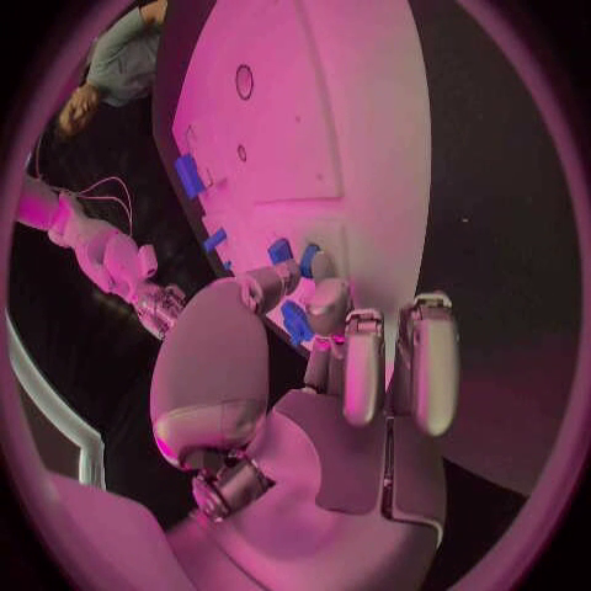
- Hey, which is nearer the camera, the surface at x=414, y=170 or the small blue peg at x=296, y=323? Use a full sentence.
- Measured from the camera, the closer of the surface at x=414, y=170 and the small blue peg at x=296, y=323 is the surface at x=414, y=170.
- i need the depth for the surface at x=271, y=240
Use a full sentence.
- The distance between the lens and the surface at x=271, y=240 is 173 millimeters.
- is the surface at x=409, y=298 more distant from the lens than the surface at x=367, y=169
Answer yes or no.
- Yes
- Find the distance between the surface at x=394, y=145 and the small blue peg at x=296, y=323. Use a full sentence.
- distance from the surface at x=394, y=145 to the small blue peg at x=296, y=323 is roughly 189 millimeters
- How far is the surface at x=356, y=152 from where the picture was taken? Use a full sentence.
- The estimated depth of the surface at x=356, y=152 from the camera is 76 millimeters.
